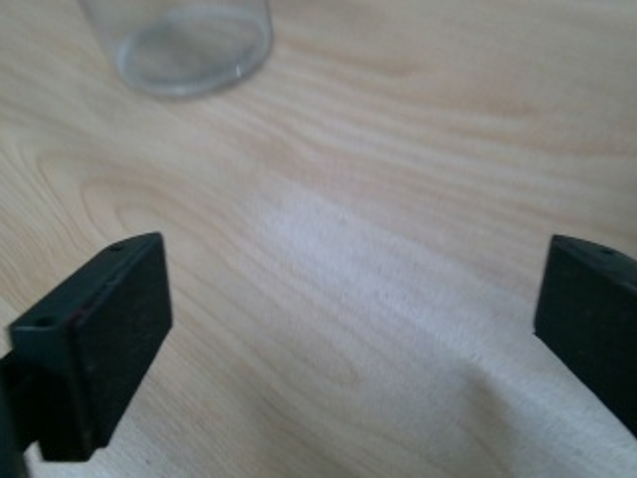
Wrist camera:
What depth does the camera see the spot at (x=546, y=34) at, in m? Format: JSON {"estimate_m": 0.198}
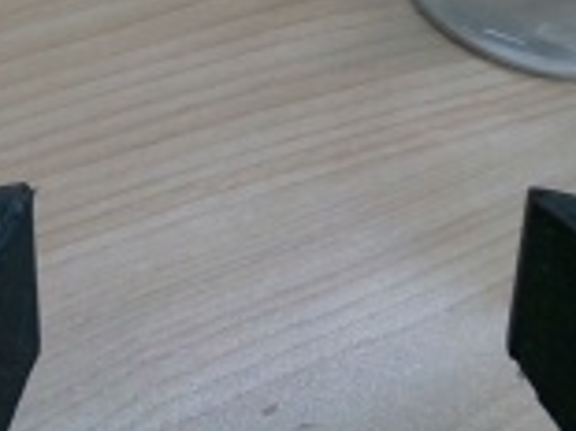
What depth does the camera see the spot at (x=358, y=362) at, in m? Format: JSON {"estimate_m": 0.150}
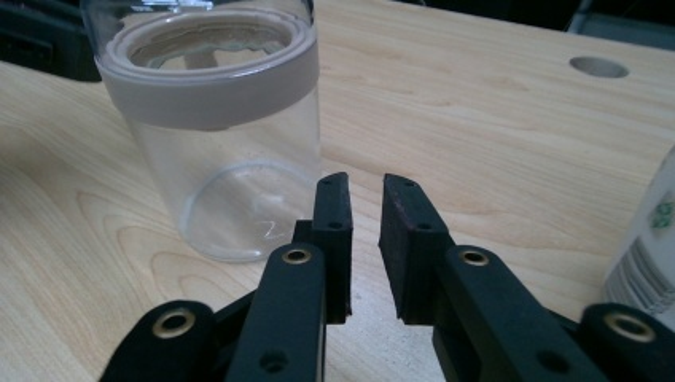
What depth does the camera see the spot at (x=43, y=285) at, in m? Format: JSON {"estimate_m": 0.155}
